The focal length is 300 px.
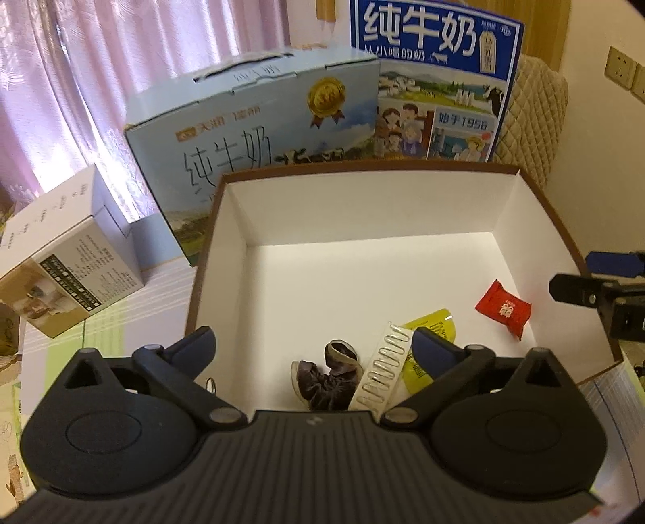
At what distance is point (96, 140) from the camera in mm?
922

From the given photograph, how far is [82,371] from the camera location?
0.222ft

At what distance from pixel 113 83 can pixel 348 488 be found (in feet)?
4.35

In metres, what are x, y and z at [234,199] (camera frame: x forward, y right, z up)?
(0.316, -0.088, 0.062)

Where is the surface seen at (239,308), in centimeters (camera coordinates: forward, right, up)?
(31.9, -8.3, -5.7)

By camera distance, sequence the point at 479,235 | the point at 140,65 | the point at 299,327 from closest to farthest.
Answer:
the point at 299,327
the point at 479,235
the point at 140,65

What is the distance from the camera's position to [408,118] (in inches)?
15.21

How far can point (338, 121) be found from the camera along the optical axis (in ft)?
1.06

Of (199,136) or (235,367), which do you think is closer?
(199,136)

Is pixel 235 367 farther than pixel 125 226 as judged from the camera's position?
No

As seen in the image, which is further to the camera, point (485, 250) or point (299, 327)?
point (485, 250)

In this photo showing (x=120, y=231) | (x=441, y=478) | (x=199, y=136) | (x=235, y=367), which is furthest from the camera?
(x=120, y=231)

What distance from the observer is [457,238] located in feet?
1.23

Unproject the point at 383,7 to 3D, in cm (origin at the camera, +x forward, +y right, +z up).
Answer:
(26.8, 8.4, 30.5)

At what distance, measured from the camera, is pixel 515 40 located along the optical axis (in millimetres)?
246

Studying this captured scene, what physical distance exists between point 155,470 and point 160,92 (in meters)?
0.34

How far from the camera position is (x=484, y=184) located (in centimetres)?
31.0

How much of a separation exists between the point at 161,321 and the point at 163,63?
1097mm

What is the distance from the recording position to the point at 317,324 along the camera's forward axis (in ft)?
1.04

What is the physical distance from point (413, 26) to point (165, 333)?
1.578 ft

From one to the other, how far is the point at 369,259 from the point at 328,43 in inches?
11.43

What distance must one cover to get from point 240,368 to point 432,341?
221mm

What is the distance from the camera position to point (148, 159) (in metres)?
0.24
